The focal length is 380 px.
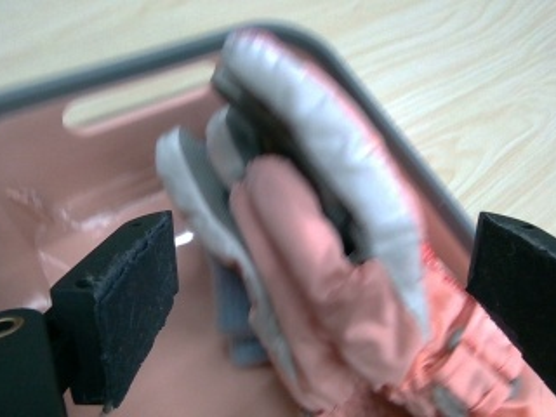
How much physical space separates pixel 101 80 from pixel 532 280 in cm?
17.9

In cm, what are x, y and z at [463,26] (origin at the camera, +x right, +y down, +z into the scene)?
(19.3, -19.0, 38.5)

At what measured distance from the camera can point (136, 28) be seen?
1.002ft

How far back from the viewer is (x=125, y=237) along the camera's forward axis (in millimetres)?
81

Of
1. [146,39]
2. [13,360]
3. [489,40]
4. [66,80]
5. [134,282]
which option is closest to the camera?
[13,360]

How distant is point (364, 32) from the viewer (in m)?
0.353

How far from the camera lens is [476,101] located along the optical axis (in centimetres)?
34.2

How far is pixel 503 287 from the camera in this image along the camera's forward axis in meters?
0.082

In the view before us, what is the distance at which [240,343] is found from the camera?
21.7 centimetres

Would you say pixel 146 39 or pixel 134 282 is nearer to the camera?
pixel 134 282

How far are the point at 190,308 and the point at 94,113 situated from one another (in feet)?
0.502

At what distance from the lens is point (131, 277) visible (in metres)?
0.074

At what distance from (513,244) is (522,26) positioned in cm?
44.5

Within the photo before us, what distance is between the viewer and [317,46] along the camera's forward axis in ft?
0.682

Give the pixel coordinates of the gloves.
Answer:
(313, 174)

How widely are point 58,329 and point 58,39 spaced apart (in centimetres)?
29.7

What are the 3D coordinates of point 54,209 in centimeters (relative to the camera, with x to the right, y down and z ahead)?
(-12.7, 0.0, 21.8)

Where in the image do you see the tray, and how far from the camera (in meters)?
[28, 91], 0.163 meters

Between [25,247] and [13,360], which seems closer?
[13,360]
